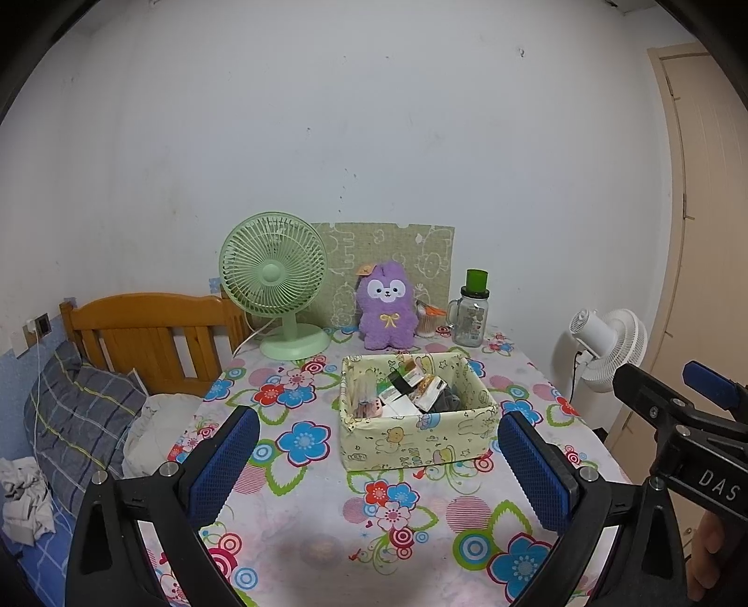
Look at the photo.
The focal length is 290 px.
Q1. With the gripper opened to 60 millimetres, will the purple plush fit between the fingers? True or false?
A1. False.

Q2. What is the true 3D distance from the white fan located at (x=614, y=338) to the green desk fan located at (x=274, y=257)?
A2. Roughly 947 millimetres.

